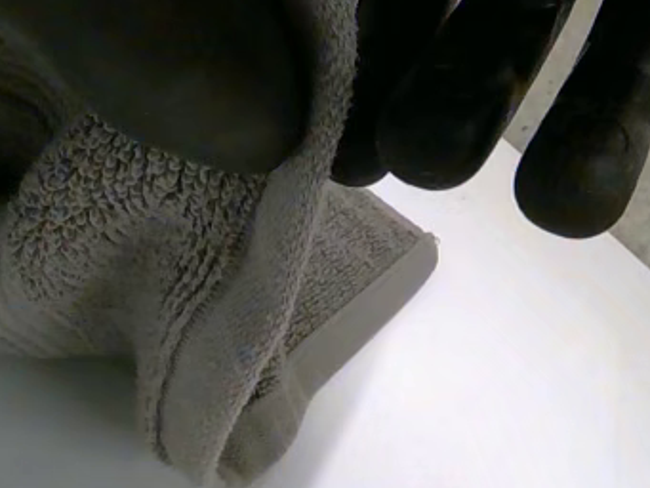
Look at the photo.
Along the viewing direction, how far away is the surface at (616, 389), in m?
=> 0.442 m
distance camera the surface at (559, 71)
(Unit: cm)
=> 62.0 cm
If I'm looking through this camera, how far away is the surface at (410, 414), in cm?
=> 30.8 cm
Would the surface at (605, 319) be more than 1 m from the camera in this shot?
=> nope
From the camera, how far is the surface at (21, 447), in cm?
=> 20.0 cm
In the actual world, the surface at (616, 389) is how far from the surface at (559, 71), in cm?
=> 29.2 cm
